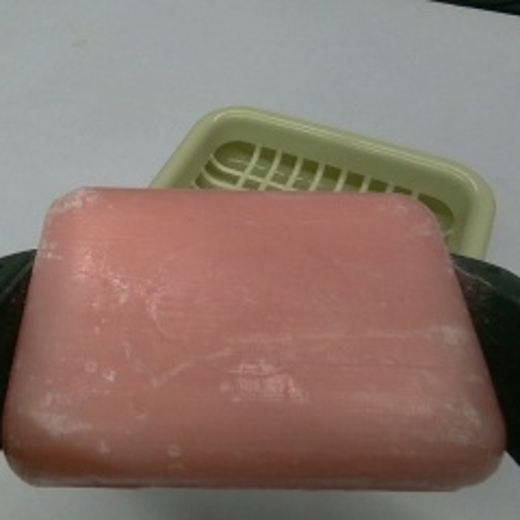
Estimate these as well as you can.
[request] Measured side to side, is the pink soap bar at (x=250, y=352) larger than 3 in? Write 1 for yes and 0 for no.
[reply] 0
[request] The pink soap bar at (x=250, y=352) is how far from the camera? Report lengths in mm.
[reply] It's about 71 mm away.
